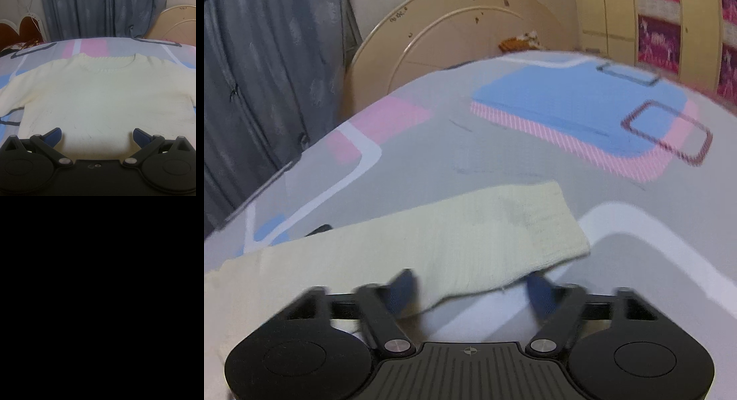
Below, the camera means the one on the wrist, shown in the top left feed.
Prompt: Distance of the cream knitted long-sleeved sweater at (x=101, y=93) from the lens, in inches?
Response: The depth of the cream knitted long-sleeved sweater at (x=101, y=93) is 8.7in.

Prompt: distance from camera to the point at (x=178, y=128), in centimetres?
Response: From the viewpoint of this photo, the point at (x=178, y=128) is 16.1cm away.

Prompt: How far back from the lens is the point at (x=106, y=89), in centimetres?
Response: Measured from the camera, the point at (x=106, y=89) is 22.6cm away.

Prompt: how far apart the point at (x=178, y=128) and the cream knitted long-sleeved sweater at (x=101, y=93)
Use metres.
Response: The segment joining the point at (x=178, y=128) and the cream knitted long-sleeved sweater at (x=101, y=93) has a length of 0.166m.

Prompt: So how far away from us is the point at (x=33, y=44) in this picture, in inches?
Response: The point at (x=33, y=44) appears at a camera distance of 41.5in.

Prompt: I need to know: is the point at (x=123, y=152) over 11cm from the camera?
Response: Yes.

